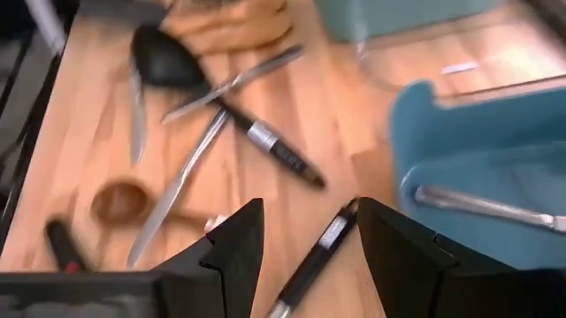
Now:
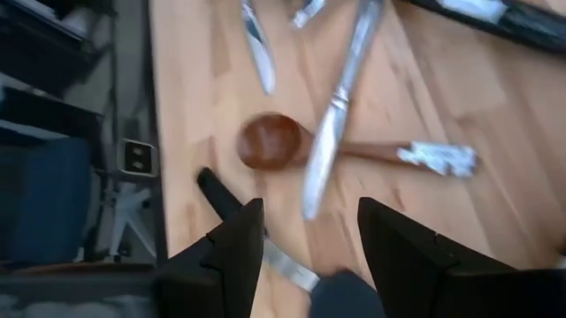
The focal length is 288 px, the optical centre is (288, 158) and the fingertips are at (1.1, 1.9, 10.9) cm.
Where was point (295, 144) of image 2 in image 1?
[141, 206]
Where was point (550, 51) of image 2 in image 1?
[301, 175]
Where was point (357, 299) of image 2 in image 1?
out of view
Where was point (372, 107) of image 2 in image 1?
[202, 188]
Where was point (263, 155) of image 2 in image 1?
[111, 211]
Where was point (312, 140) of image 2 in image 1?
[155, 205]
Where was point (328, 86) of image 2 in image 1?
[176, 168]
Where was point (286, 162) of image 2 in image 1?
[131, 219]
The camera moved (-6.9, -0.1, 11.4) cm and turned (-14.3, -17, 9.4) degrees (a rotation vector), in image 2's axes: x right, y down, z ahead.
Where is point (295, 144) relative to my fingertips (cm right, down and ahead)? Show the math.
Same point in image 1: (141, 206)
Lens distortion: small
Without the rotation = (141, 206) rotated by (14.3, 17, -9.4) degrees = (241, 147)
Parallax in x = 241 - 295 = -54 px
Pixels from centre = 241 - 288 = -47 px
Depth = (focal length * move right - pixels from centre * move ahead) / parallax = (288 * (-6.9) - (-47) * 11.4) / (-54) = (-1987.2 - (-535.8)) / (-54) = -1451.4 / (-54) = 26.9 cm
Right of the camera = (x - centre x) * depth / focal length = (295 - 288) * 26.9 / 288 = 0.7 cm
Down from the camera = (y - centre y) * depth / focal length = (144 - 158) * 26.9 / 288 = -1.3 cm
Offset = (right, down, depth) - fingertips = (0.7, -1.3, 26.9) - (1.1, 1.9, 10.9) = (-0.4, -3.2, 16.0) cm
Between the fingers? no
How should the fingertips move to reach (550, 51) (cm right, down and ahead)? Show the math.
Same point in image 1: (301, 175)
Lens distortion: small
Without the rotation = (301, 175) rotated by (14.3, 17, -9.4) degrees = (388, 91)
Parallax in x = 388 - 550 = -162 px
Pixels from centre = 388 - 288 = 100 px
Depth = (focal length * move right - pixels from centre * move ahead) / parallax = (288 * (-6.9) - 100 * 11.4) / (-162) = (-1987.2 - 1140) / (-162) = -3127.2 / (-162) = 19.3 cm
Right of the camera ≈ 17.8 cm
Down from the camera ≈ -7.3 cm
Offset = (right, down, depth) - fingertips = (17.8, -7.3, 19.3) - (1.1, 1.9, 10.9) = (16.7, -9.2, 8.4) cm
Between the fingers? no
